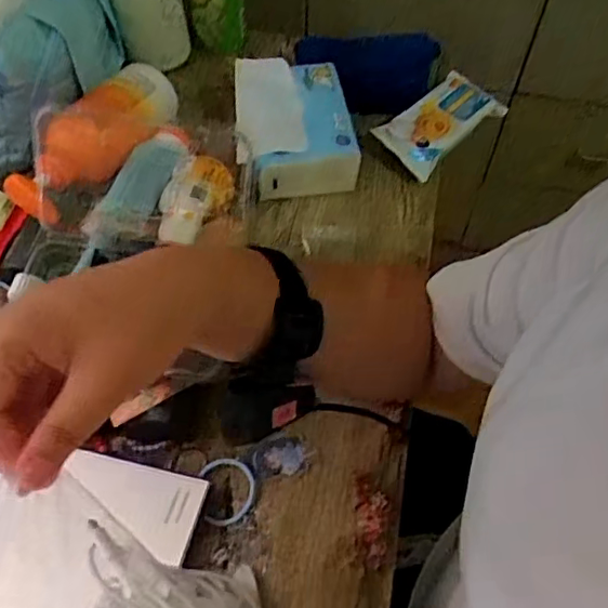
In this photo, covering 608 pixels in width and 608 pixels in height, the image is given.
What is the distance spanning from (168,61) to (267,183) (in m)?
0.26

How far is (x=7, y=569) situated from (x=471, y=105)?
58.1cm

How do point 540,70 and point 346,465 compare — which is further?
point 540,70

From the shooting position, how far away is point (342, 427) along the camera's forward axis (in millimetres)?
508

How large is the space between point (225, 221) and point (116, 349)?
0.955 ft

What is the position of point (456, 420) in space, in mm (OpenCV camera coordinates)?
(155, 119, 649)

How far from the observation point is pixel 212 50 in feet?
2.51

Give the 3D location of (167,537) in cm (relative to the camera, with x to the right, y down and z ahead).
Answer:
(-9.6, 16.3, 44.7)

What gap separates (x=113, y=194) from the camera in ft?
2.01

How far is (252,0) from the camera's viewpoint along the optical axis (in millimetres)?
847

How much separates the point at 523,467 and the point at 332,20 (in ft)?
3.03

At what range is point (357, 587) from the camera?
44.0 cm

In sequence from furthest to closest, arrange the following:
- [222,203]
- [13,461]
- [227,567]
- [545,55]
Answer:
[545,55], [222,203], [227,567], [13,461]

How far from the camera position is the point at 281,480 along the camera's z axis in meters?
0.48

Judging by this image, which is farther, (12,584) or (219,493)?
(219,493)

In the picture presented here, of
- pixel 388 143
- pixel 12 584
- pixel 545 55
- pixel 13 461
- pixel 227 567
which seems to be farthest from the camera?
pixel 545 55

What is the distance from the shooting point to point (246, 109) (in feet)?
2.08

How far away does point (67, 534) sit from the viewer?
16.56 inches

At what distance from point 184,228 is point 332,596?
31.6cm

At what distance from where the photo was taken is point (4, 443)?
0.28 metres

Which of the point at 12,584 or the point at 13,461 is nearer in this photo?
the point at 13,461

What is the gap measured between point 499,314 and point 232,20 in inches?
20.32

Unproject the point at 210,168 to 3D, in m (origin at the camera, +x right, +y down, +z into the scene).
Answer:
(-0.086, -0.125, 0.588)
